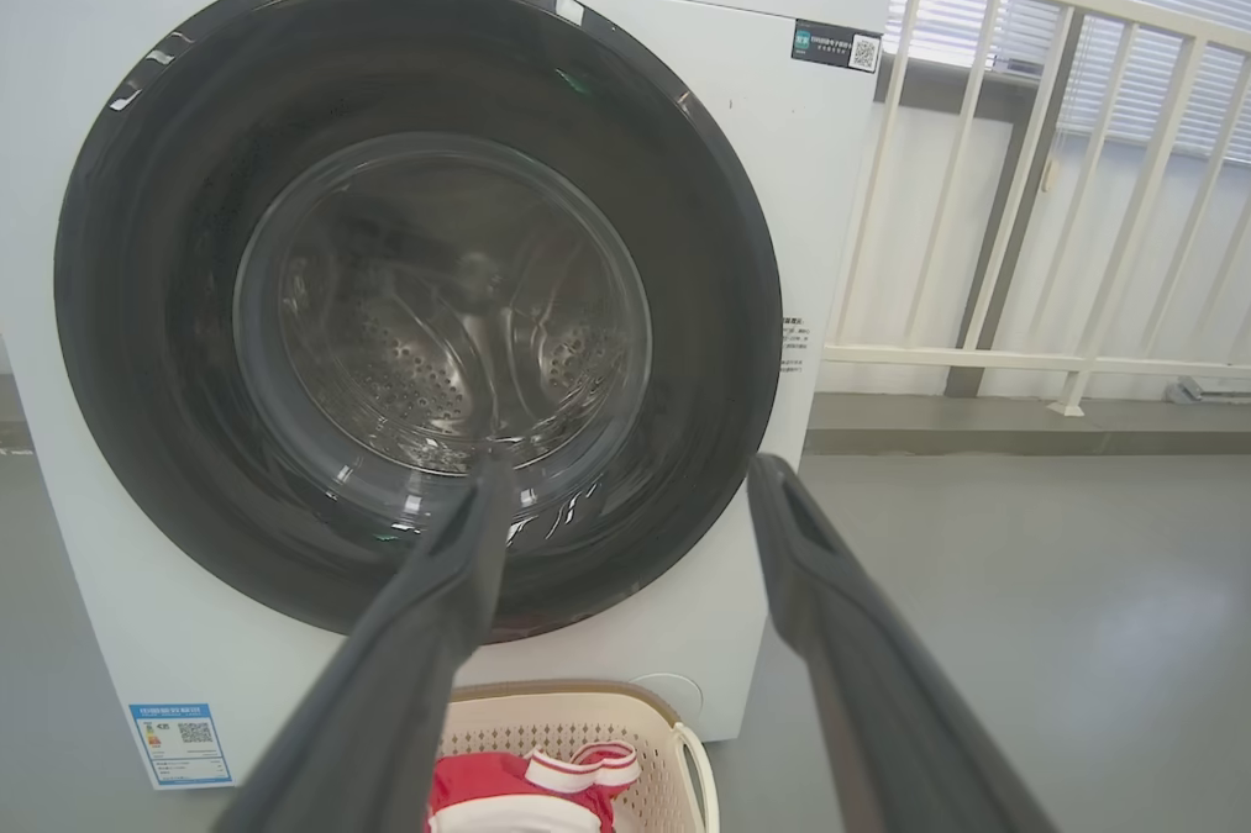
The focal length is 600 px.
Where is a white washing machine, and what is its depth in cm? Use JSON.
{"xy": [408, 195], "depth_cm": 42.5}
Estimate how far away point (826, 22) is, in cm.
41.3
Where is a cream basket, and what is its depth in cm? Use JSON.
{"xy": [516, 717], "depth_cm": 58.6}
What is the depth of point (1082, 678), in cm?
86.2
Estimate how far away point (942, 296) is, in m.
1.699
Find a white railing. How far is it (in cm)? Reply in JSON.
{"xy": [1208, 356], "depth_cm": 185.9}
